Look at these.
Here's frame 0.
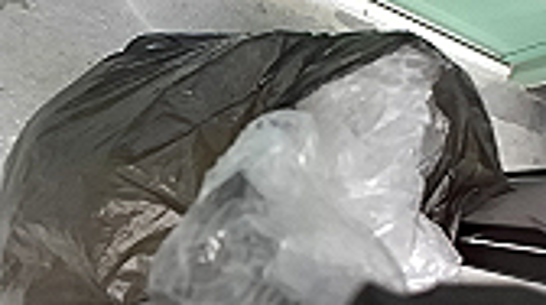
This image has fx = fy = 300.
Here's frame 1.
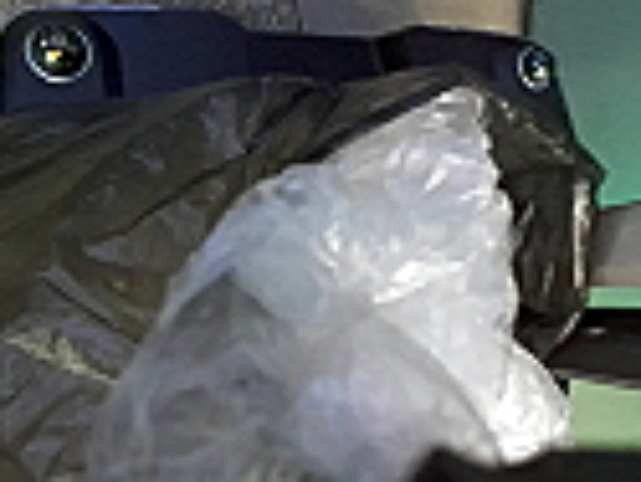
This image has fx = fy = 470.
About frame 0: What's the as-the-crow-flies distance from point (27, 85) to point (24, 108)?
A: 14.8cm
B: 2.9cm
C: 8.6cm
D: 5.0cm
D
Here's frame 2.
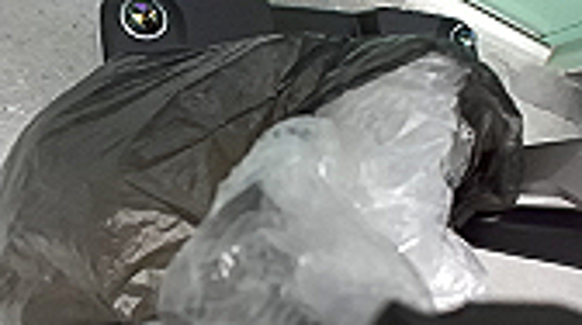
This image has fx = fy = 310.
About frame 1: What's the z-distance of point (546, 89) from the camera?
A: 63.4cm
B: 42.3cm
A
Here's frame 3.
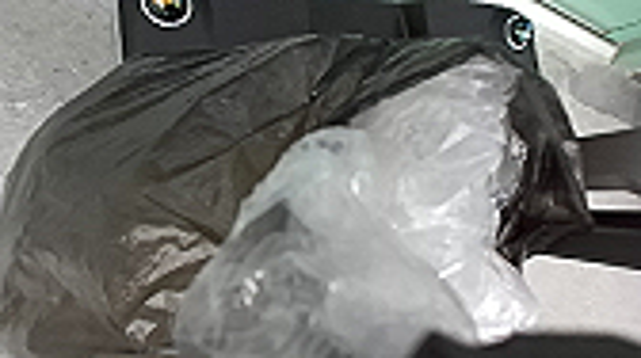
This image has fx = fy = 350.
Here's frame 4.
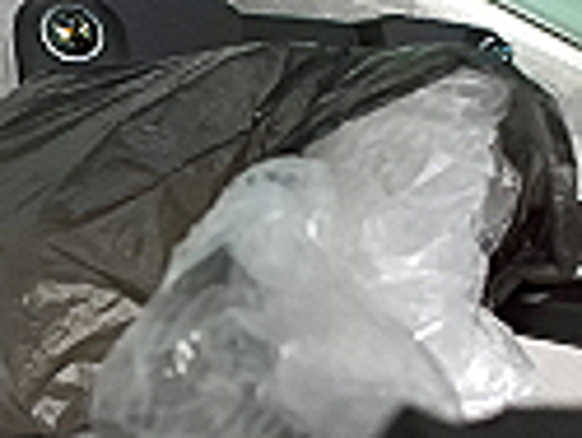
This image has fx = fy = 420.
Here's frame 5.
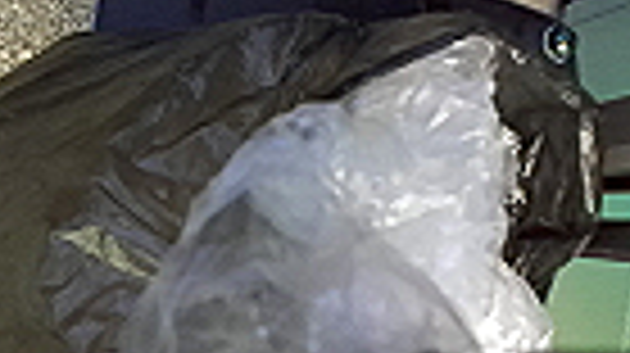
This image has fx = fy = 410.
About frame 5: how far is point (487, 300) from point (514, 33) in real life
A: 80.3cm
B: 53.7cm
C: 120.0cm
B
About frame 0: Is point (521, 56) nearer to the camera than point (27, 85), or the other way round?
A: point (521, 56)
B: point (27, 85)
B
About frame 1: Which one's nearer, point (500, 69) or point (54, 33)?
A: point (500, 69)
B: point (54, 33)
B
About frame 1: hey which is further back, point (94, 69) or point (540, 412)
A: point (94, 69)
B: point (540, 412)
A
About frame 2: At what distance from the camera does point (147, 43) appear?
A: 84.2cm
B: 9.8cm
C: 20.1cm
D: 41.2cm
D
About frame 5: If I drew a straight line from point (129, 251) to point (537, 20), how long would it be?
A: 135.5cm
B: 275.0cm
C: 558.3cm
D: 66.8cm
D
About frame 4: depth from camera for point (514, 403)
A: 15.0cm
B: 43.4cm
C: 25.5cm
A
